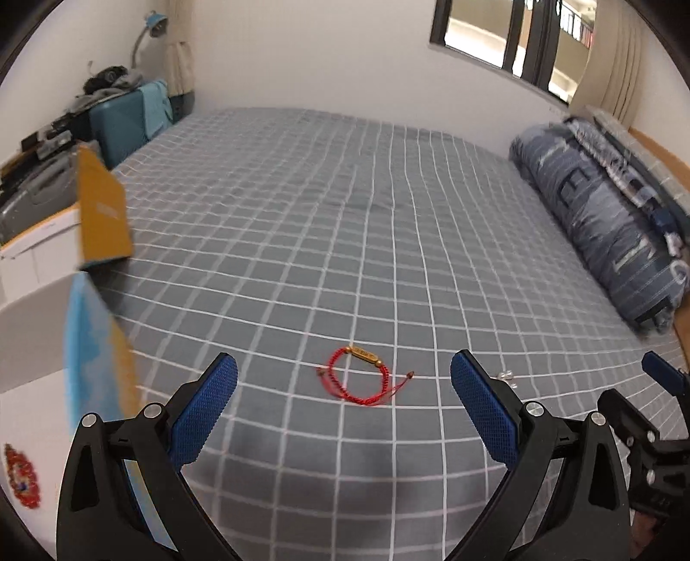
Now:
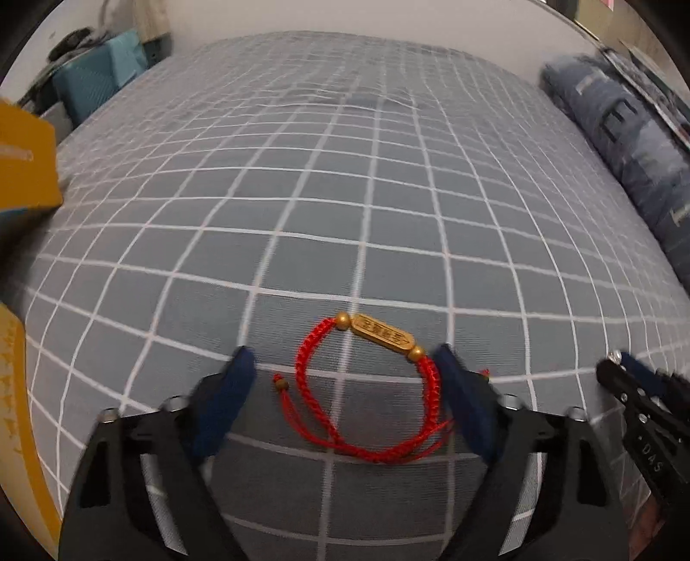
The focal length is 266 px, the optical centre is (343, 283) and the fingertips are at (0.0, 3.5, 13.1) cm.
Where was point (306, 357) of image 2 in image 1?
[332, 363]
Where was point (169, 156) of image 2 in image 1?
[231, 241]
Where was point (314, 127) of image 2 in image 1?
[325, 232]
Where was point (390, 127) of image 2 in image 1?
[375, 232]
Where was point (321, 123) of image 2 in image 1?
[329, 227]
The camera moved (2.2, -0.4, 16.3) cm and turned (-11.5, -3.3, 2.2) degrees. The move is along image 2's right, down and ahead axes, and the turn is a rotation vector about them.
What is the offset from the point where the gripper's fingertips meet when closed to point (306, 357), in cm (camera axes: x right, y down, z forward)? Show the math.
Same point in image 1: (332, 363)
Lens distortion: small
Without the rotation = (332, 363) rotated by (11.5, 3.3, -2.2) degrees = (349, 307)
Shift in y = 307 - 357 = -50 px
Pixels from centre = 307 - 283 = 24 px
Depth = (focal length × move down - pixels from centre × move ahead) / shift = (266 × (-0.4) - 24 × 16.3) / (-50) = (-106.4 - 391.2) / (-50) = -497.6 / (-50) = 10.0 cm
Right of the camera = (x - centre x) × depth / focal length = (306 - 343) × 10.0 / 266 = -1.4 cm
Down from the camera = (y - centre y) × depth / focal length = (357 - 283) × 10.0 / 266 = 2.8 cm
From the fingertips = (right, down, depth) - fingertips = (-1.4, 2.8, 10.0) - (0.0, 3.5, 13.1) = (-1.4, -0.7, -3.1) cm
Between the fingers? maybe
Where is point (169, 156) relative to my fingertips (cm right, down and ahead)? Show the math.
Same point in image 1: (231, 241)
Lens distortion: too large to triangulate
Estimated depth ≈ 20.6 cm
Right of the camera ≈ -17.8 cm
Down from the camera ≈ -13.1 cm
From the fingertips = (right, down, depth) - fingertips = (-17.8, -13.1, 20.6) - (0.0, 3.5, 13.1) = (-17.8, -16.6, 7.5) cm
Between the fingers? no
